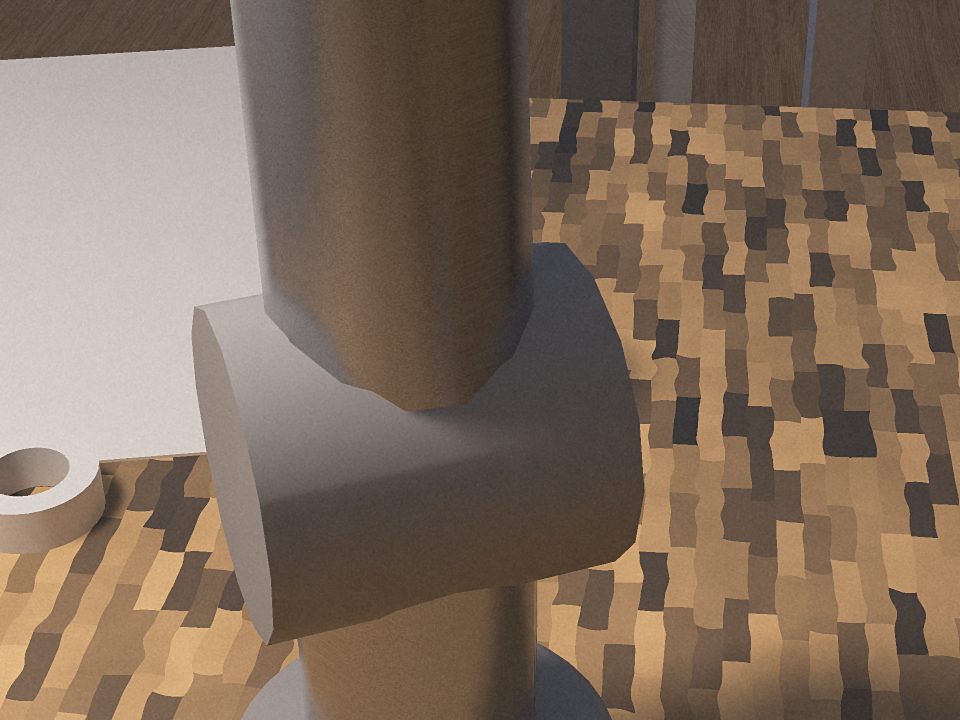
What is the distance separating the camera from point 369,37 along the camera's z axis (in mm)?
376

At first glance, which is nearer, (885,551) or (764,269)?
(885,551)

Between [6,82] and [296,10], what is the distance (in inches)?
27.91

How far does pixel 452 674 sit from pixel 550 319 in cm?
10.3

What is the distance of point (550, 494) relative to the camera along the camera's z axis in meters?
0.43

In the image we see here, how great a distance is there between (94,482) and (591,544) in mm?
283

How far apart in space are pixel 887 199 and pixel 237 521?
1.738 ft

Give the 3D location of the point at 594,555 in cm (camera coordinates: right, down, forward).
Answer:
(3.0, 5.2, 45.9)

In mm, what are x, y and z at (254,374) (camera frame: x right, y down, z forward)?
(-55, 4, 420)

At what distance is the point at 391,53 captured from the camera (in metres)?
0.38

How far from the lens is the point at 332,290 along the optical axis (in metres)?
0.41

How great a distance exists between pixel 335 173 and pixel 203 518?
313 mm

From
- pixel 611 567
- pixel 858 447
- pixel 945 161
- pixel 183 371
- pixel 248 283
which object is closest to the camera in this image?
pixel 611 567

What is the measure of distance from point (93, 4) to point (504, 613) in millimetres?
3296

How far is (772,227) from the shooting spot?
2.858 feet

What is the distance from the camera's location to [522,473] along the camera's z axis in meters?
0.43

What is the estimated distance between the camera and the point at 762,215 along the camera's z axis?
882mm

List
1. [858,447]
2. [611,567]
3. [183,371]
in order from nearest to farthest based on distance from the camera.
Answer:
[611,567] → [858,447] → [183,371]

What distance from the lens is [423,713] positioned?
0.48 metres

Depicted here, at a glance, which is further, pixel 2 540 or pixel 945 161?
pixel 945 161

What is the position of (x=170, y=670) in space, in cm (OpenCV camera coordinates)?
(-10.8, 10.9, 60.7)

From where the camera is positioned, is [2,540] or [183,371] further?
[183,371]

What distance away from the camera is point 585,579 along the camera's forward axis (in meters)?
0.64
